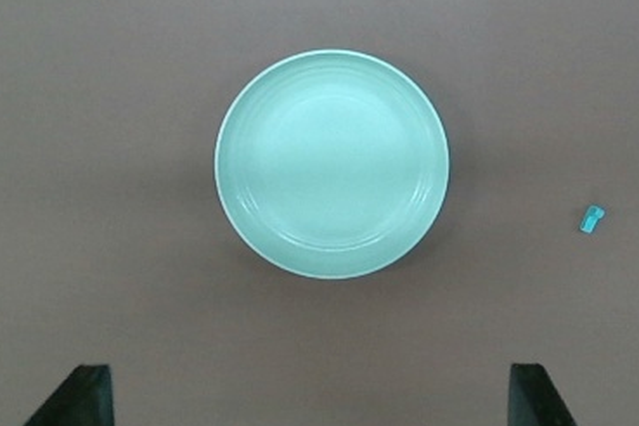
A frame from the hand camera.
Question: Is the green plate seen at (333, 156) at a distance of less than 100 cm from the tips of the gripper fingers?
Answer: Yes

